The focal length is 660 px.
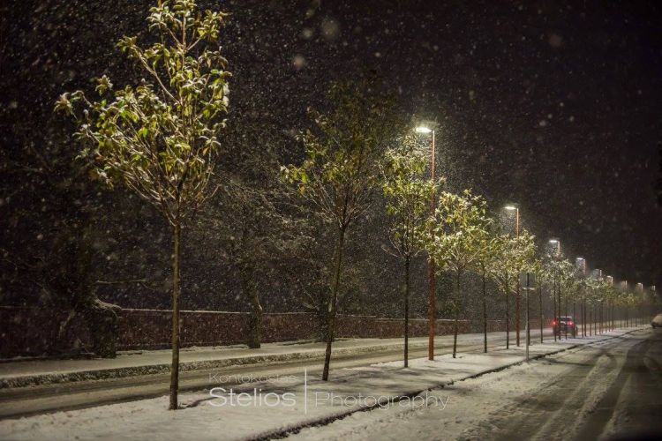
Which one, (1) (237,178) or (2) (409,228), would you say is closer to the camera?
(2) (409,228)

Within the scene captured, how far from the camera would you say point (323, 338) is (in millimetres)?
35188

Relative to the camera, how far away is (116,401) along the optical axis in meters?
12.6

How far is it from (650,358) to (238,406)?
24600 mm

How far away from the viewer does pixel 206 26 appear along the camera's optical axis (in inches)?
429

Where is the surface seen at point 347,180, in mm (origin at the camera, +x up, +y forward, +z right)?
(996, 16344, 405)

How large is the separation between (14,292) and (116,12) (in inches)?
375

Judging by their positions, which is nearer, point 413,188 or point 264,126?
point 413,188

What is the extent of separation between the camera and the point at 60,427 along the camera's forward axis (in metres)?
8.98

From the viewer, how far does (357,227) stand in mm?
35438

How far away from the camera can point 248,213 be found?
90.0 feet

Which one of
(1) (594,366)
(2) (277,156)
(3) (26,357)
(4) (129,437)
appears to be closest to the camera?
(4) (129,437)

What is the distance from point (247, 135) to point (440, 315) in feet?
118

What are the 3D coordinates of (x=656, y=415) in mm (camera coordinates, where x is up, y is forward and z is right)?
(-3483, 11734, 5794)

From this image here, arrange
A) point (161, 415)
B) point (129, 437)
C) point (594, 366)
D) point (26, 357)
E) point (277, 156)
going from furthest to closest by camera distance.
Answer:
point (277, 156) > point (594, 366) > point (26, 357) > point (161, 415) > point (129, 437)

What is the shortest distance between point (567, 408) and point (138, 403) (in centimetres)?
803

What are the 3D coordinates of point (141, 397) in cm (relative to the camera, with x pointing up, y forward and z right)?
(-356, 1325, -381)

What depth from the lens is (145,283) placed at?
912 inches

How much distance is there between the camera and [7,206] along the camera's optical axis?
1881 cm

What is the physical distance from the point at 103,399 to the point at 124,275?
11.7 m

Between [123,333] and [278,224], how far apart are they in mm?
8155

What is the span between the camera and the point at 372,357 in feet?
88.3

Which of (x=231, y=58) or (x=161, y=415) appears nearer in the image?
(x=161, y=415)
